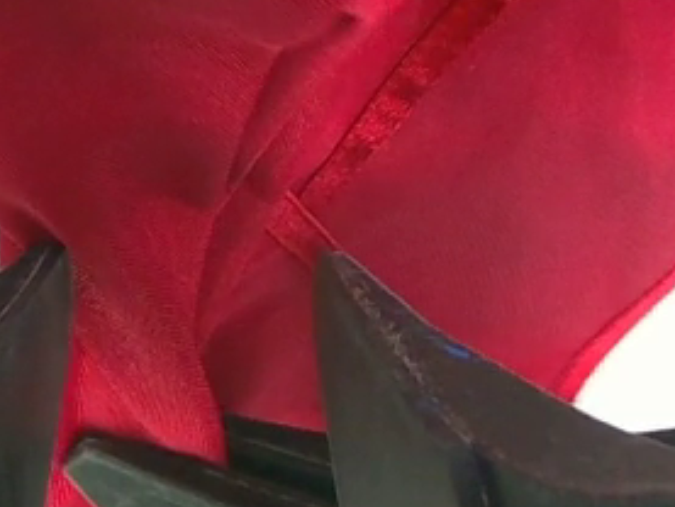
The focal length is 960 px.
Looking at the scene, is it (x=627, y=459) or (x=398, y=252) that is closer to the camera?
(x=627, y=459)

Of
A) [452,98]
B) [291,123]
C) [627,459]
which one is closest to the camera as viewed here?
[627,459]

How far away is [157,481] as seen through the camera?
169 millimetres

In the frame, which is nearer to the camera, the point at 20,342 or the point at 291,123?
the point at 20,342

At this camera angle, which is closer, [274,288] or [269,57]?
[269,57]

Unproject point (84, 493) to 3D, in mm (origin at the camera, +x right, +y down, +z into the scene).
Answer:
(-49, 46, 184)

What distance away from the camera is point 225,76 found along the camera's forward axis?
0.13 meters

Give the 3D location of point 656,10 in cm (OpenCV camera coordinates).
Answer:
(6.6, -5.1, 20.7)

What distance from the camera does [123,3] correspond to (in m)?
0.12

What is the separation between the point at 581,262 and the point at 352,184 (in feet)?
0.32

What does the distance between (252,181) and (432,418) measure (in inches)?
3.31

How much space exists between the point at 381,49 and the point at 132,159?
53 mm

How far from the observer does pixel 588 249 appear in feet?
0.85

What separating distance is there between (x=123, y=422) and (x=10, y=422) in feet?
0.22

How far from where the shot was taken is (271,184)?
17.0cm

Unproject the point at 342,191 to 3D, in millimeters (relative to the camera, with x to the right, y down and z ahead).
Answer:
(1, -12, 187)

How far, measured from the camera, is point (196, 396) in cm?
16.5

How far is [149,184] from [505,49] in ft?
0.27

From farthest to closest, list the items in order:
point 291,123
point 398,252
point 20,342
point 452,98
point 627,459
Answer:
point 398,252 → point 452,98 → point 291,123 → point 20,342 → point 627,459

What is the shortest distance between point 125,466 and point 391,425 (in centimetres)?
9.0

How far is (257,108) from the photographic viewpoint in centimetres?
14.0

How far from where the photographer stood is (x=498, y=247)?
234mm

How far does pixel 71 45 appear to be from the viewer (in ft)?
0.40
